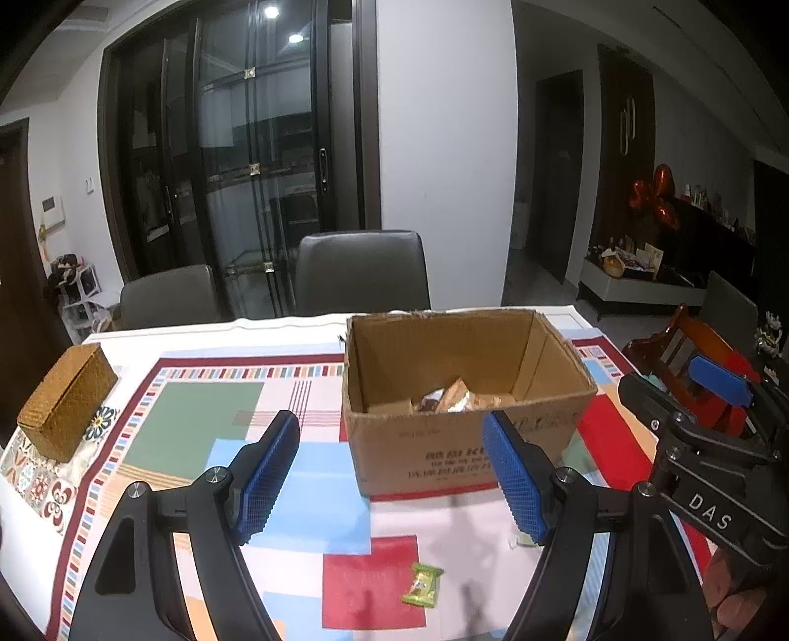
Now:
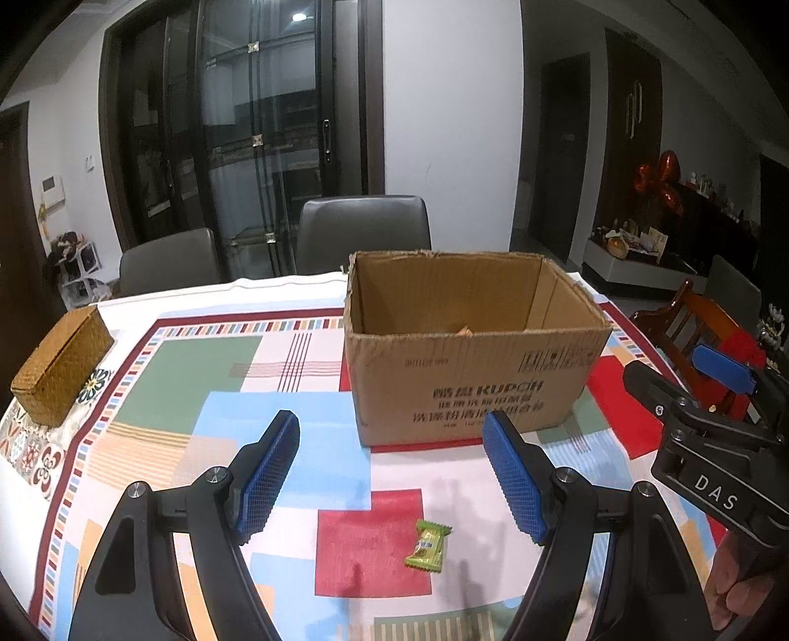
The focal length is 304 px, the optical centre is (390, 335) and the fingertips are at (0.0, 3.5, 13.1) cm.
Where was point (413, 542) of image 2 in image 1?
[409, 582]
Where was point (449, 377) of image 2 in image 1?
[441, 443]
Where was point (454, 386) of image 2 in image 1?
[445, 450]
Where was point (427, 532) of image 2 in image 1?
[422, 574]
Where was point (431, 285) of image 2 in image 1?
[426, 343]
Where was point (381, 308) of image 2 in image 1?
[378, 370]
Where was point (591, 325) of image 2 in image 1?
[576, 388]
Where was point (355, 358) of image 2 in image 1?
[353, 432]
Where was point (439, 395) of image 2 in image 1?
[431, 457]
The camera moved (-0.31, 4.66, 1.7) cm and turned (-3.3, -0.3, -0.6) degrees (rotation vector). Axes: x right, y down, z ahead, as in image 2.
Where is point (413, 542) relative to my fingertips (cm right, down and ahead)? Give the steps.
Same point in image 1: (409, 582)
Lens distortion: too large to triangulate
Depth ≈ 21.8 cm
Right of the camera ≈ 2.0 cm
Down from the camera ≈ 18.0 cm
Offset = (right, down, depth) - fingertips = (2.0, 18.0, 21.8) - (0.0, 3.5, 13.1) = (2.0, 14.5, 8.7) cm
If I closed now, would that point be between the fingertips? no
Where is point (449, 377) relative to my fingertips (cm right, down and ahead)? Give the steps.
Same point in image 1: (441, 443)
Lens distortion: too large to triangulate
Depth ≈ 23.4 cm
Right of the camera = (x - centre x) * depth / focal length = (449 - 390) * 23.4 / 304 = 4.5 cm
Down from the camera = (y - centre y) * depth / focal length = (377 - 335) * 23.4 / 304 = 3.2 cm
Offset = (right, down, depth) - fingertips = (4.5, 3.2, 23.4) - (0.0, 3.5, 13.1) = (4.5, -0.3, 10.3) cm
If I closed now, would that point be between the fingertips? no
